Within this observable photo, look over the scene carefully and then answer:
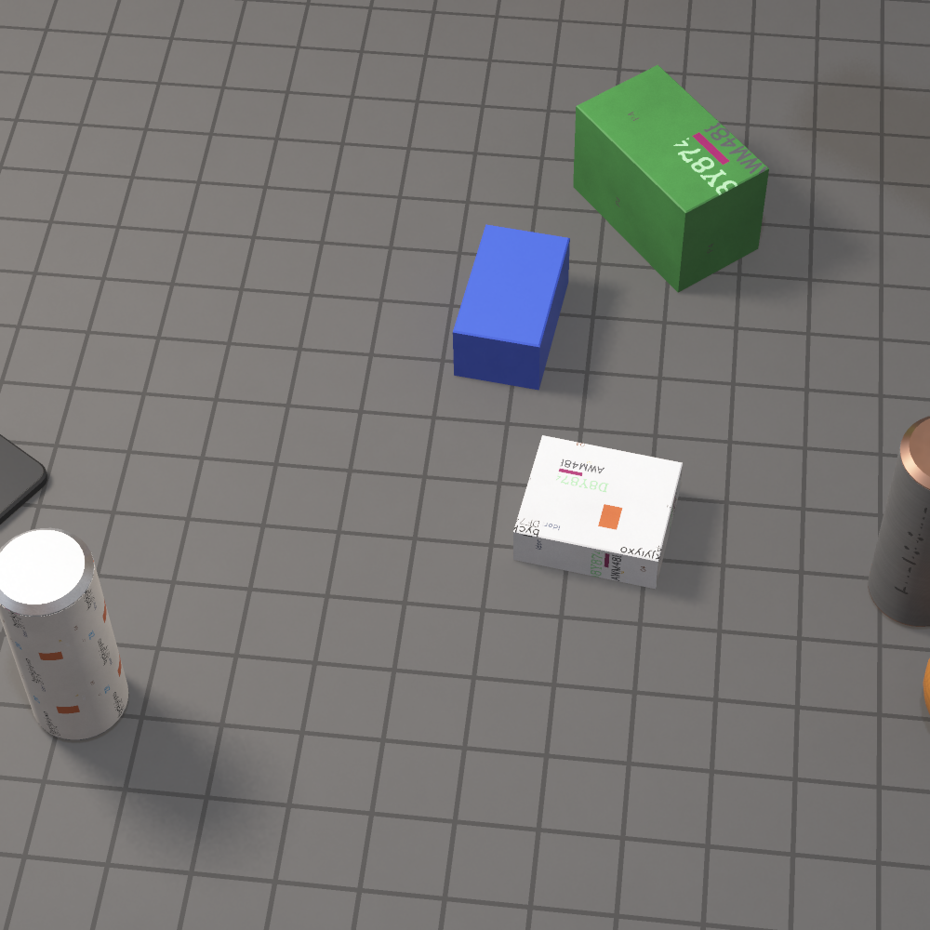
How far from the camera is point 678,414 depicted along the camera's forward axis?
1.319m

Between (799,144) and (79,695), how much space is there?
618 mm

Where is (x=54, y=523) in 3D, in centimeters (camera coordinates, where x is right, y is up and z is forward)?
(-24.0, -3.4, 127.9)

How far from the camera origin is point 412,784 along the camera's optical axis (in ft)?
3.848

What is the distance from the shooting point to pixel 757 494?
128.3cm

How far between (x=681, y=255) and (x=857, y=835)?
38.6 centimetres

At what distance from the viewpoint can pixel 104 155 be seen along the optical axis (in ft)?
4.776

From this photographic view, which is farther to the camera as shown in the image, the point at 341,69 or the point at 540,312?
the point at 341,69

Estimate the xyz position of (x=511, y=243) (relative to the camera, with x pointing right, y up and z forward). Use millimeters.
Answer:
(29, 136, 1346)

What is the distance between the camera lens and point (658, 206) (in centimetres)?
134.2

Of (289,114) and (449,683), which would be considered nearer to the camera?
(449,683)

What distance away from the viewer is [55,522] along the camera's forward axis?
4.196 feet

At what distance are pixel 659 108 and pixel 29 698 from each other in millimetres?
535

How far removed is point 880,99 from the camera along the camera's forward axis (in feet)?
4.843

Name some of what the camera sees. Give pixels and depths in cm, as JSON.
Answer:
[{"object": "box", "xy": [597, 511], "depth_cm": 124.1}, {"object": "can", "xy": [61, 633], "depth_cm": 110.3}]

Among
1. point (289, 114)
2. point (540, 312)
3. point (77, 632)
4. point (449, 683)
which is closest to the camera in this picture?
point (77, 632)

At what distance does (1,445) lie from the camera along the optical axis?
51.28 inches

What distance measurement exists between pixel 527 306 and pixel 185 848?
1.267ft
